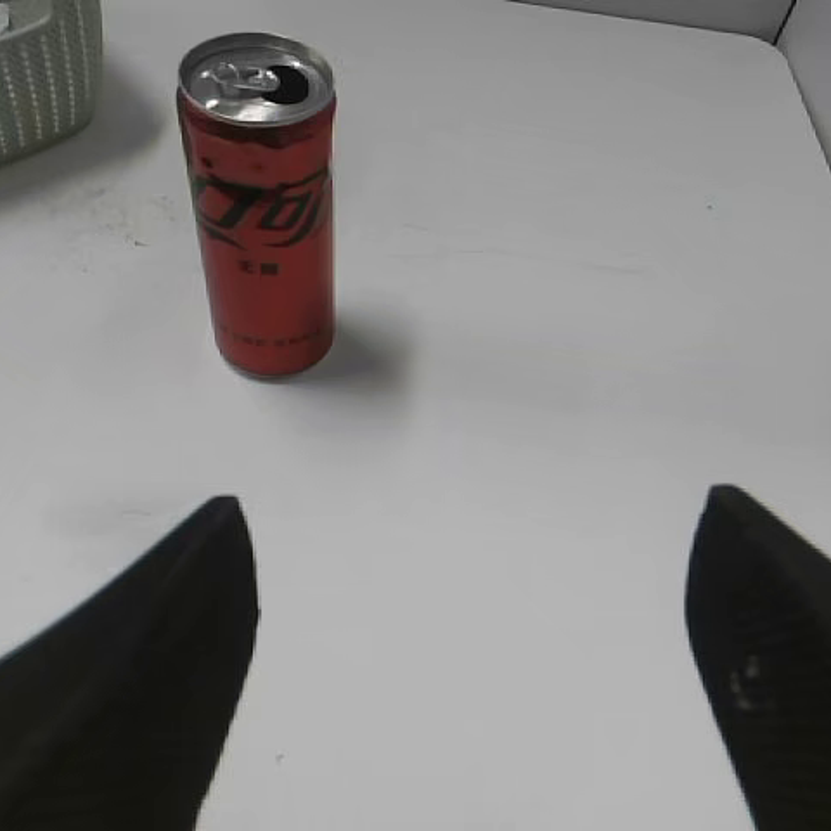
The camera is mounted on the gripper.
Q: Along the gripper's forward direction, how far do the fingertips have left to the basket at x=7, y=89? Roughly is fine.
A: approx. 37 cm
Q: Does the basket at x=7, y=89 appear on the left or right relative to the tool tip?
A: left
